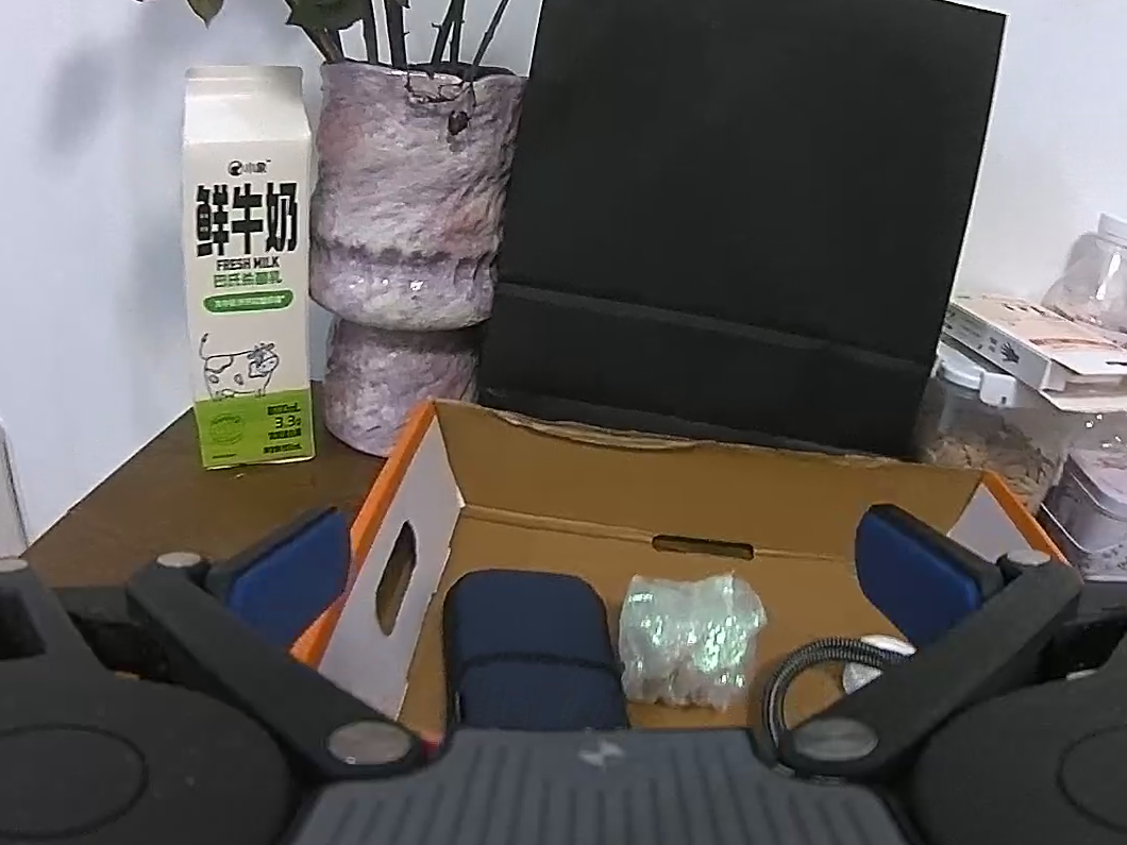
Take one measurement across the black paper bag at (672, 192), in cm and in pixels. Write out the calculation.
Physical size: about 25.1 cm
Endpoints: (513, 165), (960, 243)
Size in pixels = sqrt((960 - 513)^2 + (243 - 165)^2) = 454 px
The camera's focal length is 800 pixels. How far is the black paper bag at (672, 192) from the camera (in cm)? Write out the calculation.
Distance = focal length * physical size / size in pixels = 800 * 25.1 / 454 = 44.2 cm
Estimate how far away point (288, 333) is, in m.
0.433
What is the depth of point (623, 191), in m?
0.429
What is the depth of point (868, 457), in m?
0.425
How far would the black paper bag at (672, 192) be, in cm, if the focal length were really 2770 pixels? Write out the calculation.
Distance = focal length * physical size / size in pixels = 2770 * 25.1 / 454 = 153.1 cm
